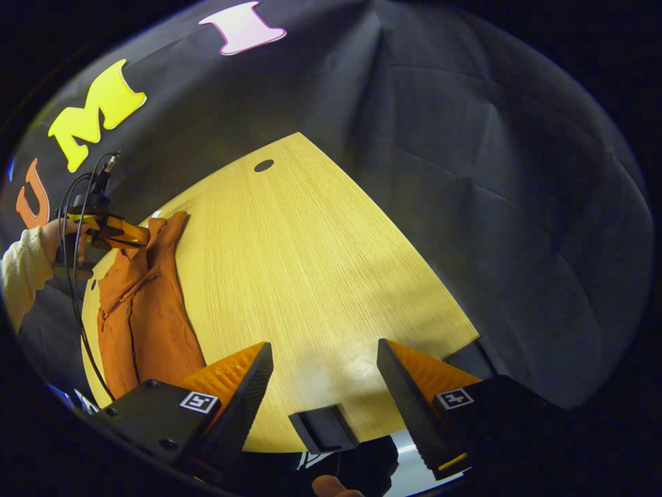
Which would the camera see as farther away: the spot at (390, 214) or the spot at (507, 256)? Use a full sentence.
Out of the spot at (390, 214) and the spot at (507, 256), the one further from the camera is the spot at (390, 214).
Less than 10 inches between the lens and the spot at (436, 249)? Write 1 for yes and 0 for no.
0
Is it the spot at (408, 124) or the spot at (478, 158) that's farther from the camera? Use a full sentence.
Between the spot at (408, 124) and the spot at (478, 158), the greater distance from the camera belongs to the spot at (408, 124).
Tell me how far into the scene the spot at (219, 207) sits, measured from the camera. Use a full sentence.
Looking through the camera, the spot at (219, 207) is about 18.4 inches away.
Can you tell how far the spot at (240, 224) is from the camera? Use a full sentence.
The distance from the camera to the spot at (240, 224) is 15.8 inches.
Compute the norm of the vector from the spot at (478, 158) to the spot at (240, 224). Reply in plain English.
Straight-line distance, the spot at (478, 158) to the spot at (240, 224): 23.0 inches.
